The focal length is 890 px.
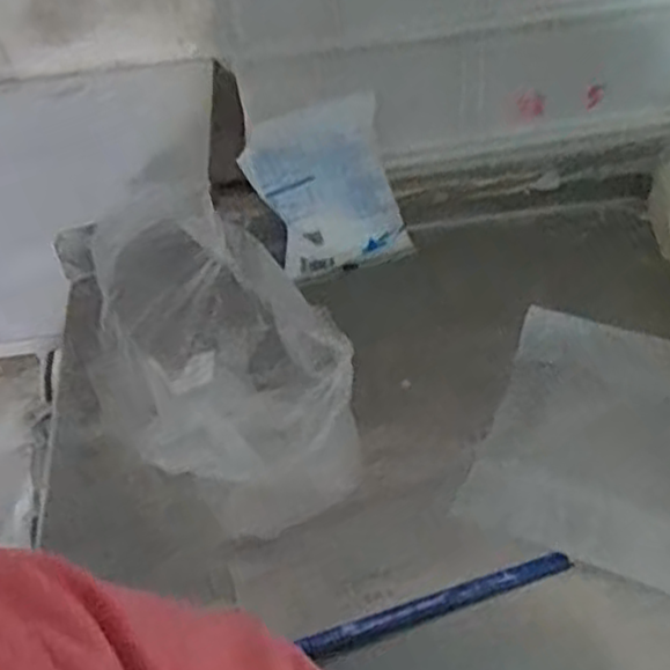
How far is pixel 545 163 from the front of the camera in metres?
0.81

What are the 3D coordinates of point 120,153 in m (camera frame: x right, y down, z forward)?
(-0.300, -0.255, 1.246)

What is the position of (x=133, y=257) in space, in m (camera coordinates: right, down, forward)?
(-0.164, -0.063, 0.727)

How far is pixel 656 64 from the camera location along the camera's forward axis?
0.75m

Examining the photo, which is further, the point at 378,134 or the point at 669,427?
the point at 378,134

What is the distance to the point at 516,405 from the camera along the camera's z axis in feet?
2.25

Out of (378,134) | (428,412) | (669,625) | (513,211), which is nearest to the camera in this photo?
(669,625)

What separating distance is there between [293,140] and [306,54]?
0.235 feet

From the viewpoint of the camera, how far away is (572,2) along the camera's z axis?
27.66 inches

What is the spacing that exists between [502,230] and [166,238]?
312mm

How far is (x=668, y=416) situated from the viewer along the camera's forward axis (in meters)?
0.66

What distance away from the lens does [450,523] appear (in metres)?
0.62

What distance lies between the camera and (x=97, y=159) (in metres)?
1.25

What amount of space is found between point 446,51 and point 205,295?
0.28 metres

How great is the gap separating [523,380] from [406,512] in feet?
0.50

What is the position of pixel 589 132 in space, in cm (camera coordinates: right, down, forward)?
(23.0, -18.3, 79.4)

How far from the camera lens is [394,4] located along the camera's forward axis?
2.235 ft

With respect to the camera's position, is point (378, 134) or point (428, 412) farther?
point (378, 134)

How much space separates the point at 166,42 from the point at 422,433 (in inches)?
26.95

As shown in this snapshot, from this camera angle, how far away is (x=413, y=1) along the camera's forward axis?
68.2cm

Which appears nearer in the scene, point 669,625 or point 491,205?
point 669,625

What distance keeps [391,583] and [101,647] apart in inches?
14.19

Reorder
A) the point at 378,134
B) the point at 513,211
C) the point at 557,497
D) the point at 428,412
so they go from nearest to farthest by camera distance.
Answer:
the point at 557,497, the point at 428,412, the point at 378,134, the point at 513,211
